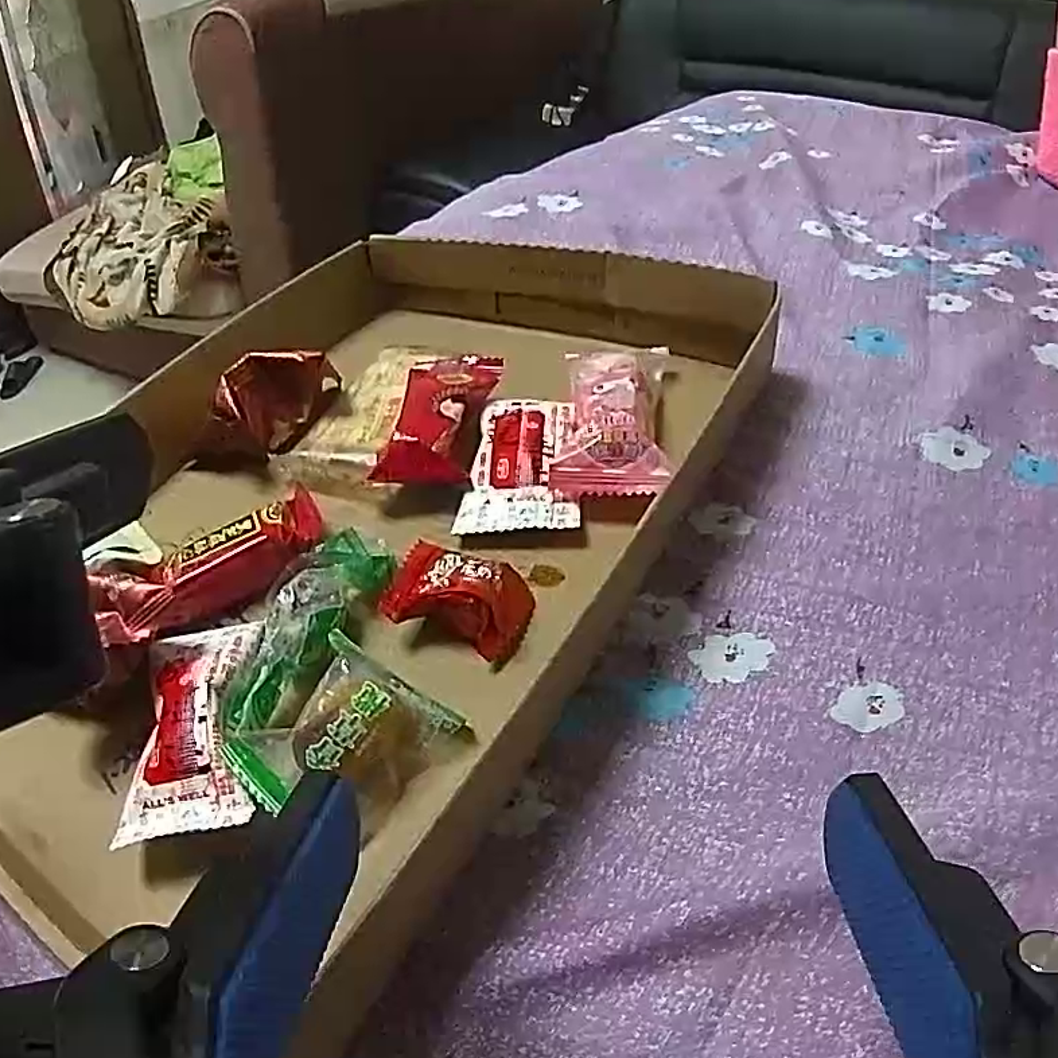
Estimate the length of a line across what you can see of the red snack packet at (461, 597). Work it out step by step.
Physical span ~ 4.0 cm
Edges: (396, 570), (526, 625)
Span in the image = sqrt((526 - 396)**2 + (625 - 570)**2) = 141 px
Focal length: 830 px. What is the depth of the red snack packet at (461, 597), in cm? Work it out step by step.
Depth = focal length * physical span / span in the image = 830 * 4.0 / 141 = 23.5 cm
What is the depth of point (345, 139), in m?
1.254
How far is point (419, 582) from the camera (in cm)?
22.4
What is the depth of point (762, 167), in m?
0.499
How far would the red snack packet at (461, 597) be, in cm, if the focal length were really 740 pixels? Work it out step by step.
Depth = focal length * physical span / span in the image = 740 * 4.0 / 141 = 21.0 cm
